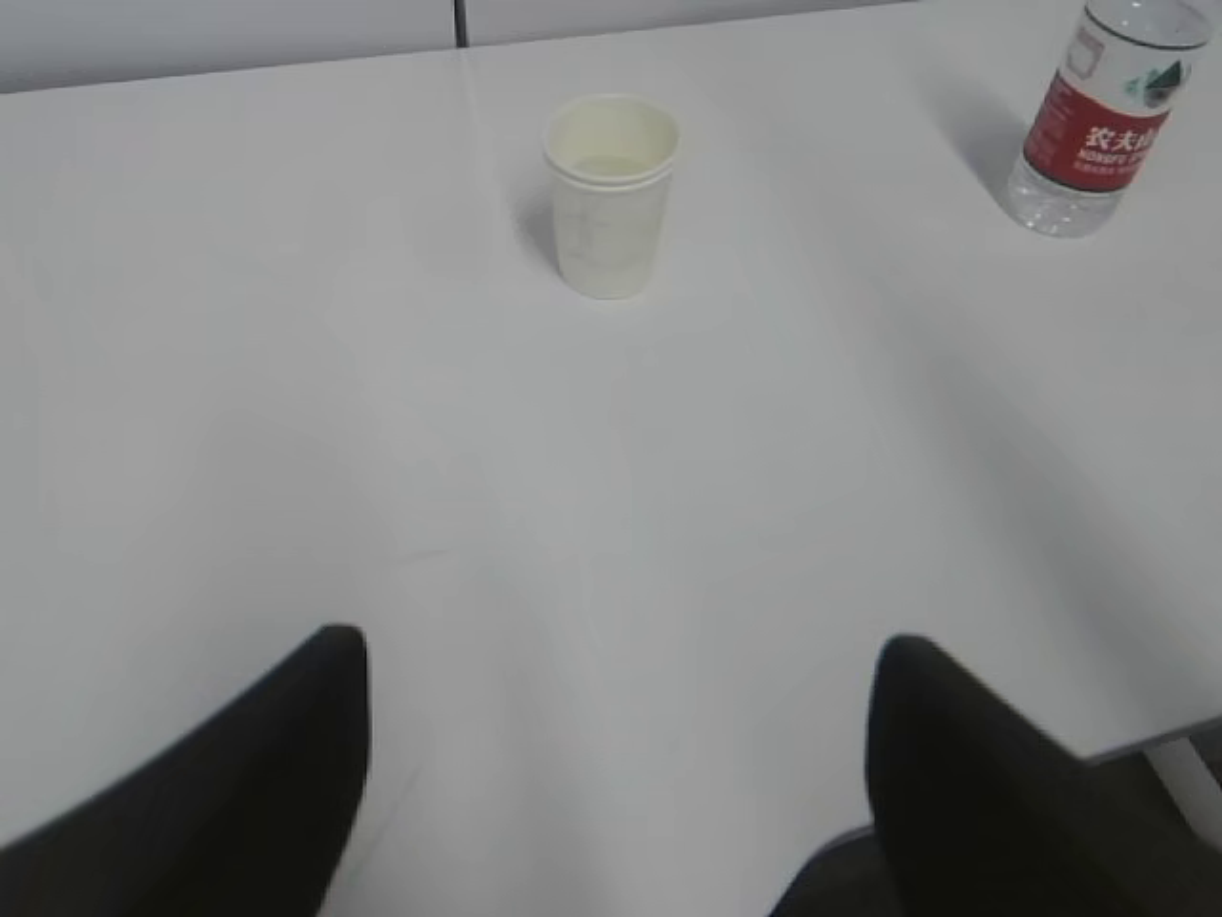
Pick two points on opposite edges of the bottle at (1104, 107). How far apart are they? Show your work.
Real size ≈ 6.0 cm
Endpoints: (1053, 83), (1158, 132)
Size in the image = √((1158 - 1053)² + (132 - 83)²) = 116 px
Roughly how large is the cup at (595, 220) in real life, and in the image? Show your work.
Real size ≈ 10.3 cm
Endpoints: (581, 293), (620, 94)
Size in the image = √((620 - 581)² + (293 - 94)²) = 203 px
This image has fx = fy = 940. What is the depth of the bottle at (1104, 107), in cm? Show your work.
Distance = focal length × real size / size in the image = 940 × 6.0 / 116 = 48.6 cm
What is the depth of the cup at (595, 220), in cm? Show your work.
Distance = focal length × real size / size in the image = 940 × 10.3 / 203 = 47.7 cm
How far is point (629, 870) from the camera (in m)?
0.32
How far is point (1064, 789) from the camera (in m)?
0.08
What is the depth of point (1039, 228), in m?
0.55
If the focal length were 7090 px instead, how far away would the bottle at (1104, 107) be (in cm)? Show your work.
Distance = focal length × real size / size in the image = 7090 × 6.0 / 116 = 366.7 cm
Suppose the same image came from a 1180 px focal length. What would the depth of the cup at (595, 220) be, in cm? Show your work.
Distance = focal length × real size / size in the image = 1180 × 10.3 / 203 = 59.9 cm
